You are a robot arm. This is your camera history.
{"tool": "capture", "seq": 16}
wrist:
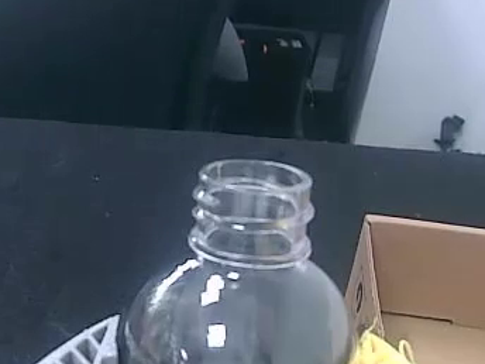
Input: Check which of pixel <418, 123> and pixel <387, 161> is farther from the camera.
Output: Pixel <418, 123> is more distant.
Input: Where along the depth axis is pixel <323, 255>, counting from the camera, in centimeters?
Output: I'd estimate 34.2 centimetres.
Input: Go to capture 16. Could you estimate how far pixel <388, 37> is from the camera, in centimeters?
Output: Approximately 201.5 centimetres.
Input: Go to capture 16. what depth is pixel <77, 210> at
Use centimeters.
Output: Roughly 35.9 centimetres.
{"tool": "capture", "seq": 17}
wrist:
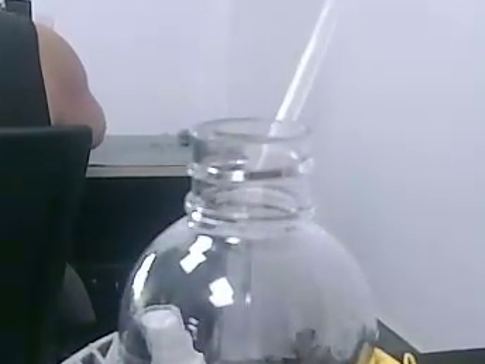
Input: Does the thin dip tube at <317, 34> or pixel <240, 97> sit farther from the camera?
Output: I'd go with pixel <240, 97>.
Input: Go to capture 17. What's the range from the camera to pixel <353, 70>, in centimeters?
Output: Close to 152.9 centimetres.
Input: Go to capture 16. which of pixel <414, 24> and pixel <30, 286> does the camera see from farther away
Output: Pixel <414, 24>, I'd say.
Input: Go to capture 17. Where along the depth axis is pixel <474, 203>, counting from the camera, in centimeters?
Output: Roughly 113.0 centimetres.
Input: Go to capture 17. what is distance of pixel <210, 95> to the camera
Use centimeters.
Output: Looks like 206.0 centimetres.
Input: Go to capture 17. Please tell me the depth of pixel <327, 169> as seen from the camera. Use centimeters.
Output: Close to 165.7 centimetres.
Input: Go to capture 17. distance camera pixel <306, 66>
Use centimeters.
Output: Its depth is about 173.6 centimetres.
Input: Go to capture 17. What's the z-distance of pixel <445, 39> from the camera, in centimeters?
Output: That's 121.0 centimetres.
